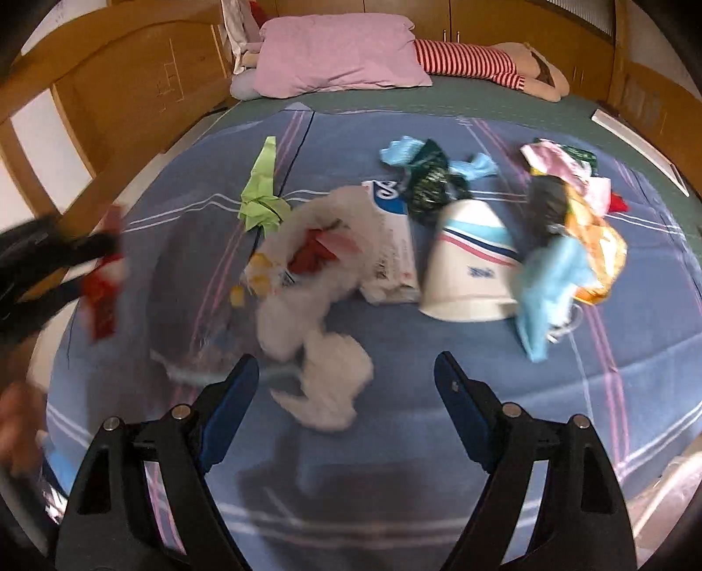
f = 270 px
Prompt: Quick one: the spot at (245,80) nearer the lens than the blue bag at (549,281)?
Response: no

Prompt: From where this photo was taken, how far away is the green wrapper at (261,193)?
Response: 10.4 inches

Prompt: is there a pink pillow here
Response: yes

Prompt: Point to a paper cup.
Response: (470,272)

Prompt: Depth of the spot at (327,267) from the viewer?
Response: 6.7 inches

